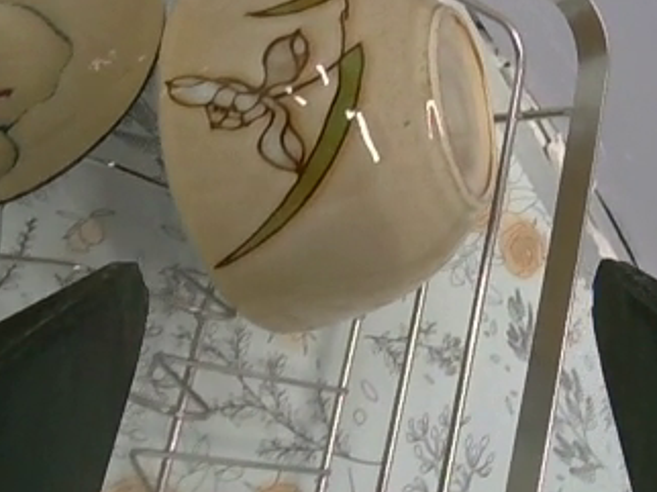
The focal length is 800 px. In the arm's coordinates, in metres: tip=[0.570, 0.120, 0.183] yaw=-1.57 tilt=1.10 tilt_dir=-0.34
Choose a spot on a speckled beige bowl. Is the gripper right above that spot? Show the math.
Speckled beige bowl: pixel (329, 135)
Spot straight below the gripper: (228, 278)
Error right in the picture ≈ 0.015 m
Error up in the picture ≈ 0.035 m
Picture right, in the arm's axes = (cos(yaw), sin(yaw)) = (cos(-1.57), sin(-1.57)) = (0.001, -1.000)
Picture up, in the arm's axes = (-sin(yaw), cos(yaw)) = (1.000, 0.001)
Move = error right · picture right + error up · picture up = 0.015 · (0.001, -1.000) + 0.035 · (1.000, 0.001) = (0.035, -0.015) m
Goal = tip + move = (0.570, 0.120) + (0.035, -0.015) = (0.605, 0.105) m
Distance to move = √(0.035² + (-0.015)²) = 0.038 m
Lined up (within 0.02 m)? 0.038 ≥ 0.02, so no
